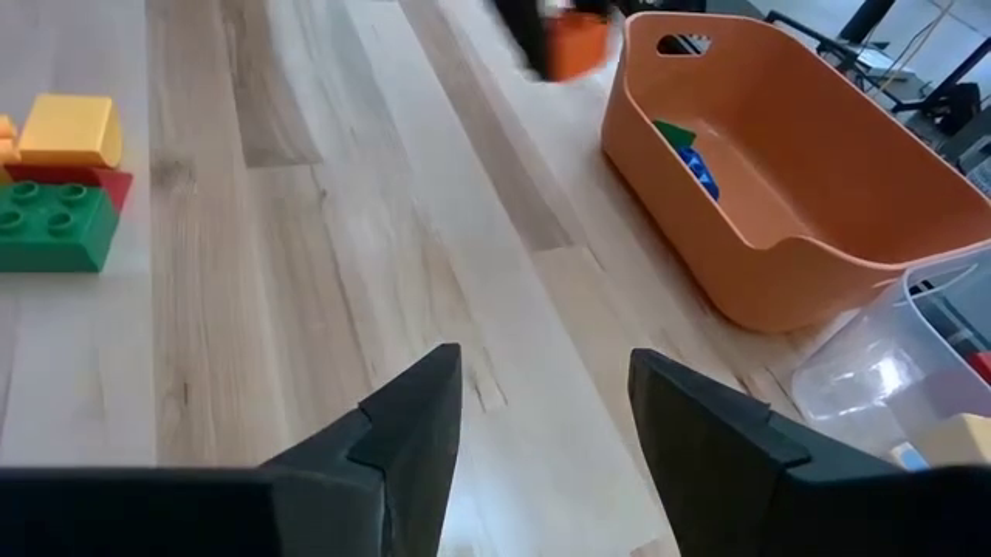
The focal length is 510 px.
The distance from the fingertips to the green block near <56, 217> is 214 mm.
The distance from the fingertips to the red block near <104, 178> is 231 mm.
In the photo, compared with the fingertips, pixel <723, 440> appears lower.
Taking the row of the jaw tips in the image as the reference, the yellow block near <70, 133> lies above it.
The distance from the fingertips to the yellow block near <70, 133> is 250 mm.
